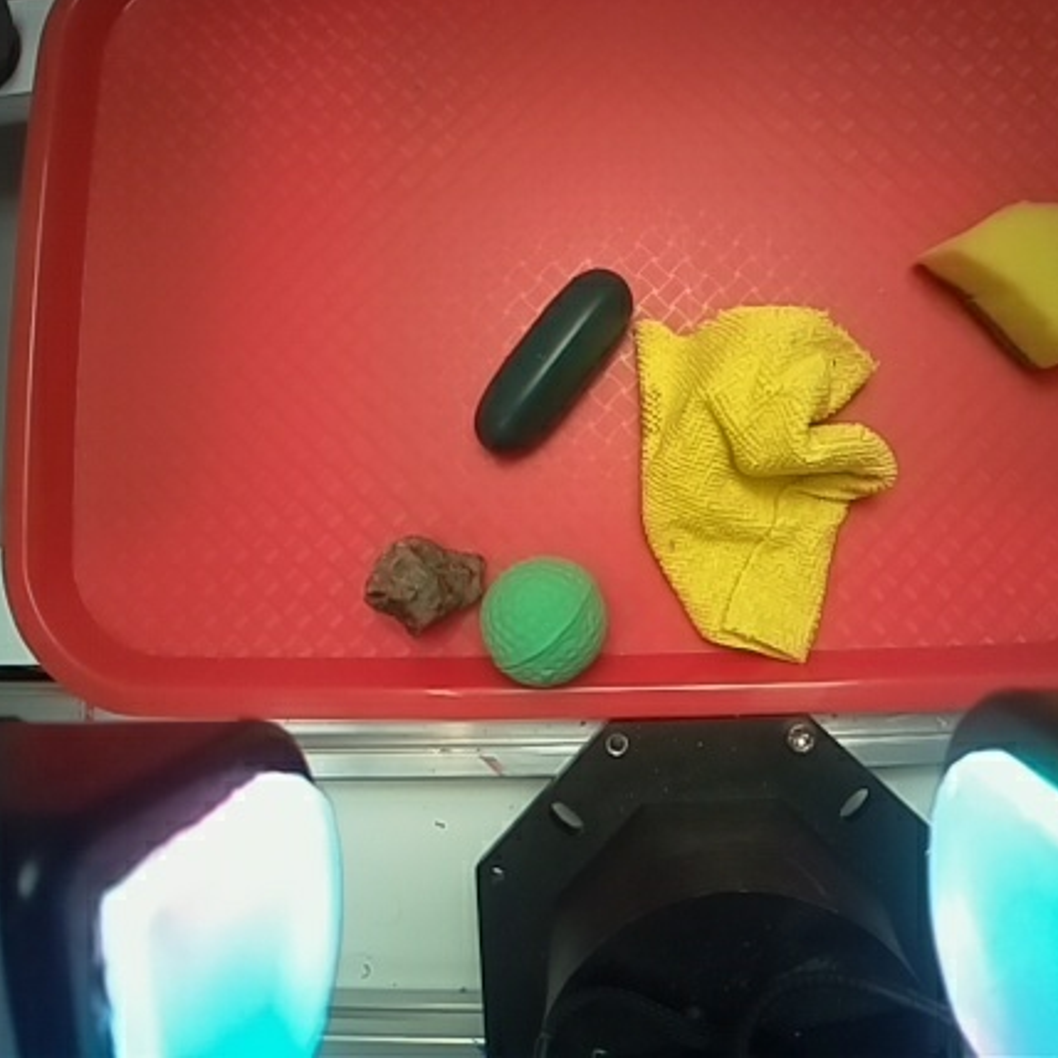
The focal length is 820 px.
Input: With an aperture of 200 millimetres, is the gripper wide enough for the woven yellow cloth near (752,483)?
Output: yes
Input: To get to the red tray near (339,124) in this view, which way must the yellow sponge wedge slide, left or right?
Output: left
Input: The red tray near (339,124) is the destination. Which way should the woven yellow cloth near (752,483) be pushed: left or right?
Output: left
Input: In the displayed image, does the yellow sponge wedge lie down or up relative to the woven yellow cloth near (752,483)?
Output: up
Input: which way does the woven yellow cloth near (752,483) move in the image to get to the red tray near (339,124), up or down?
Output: up
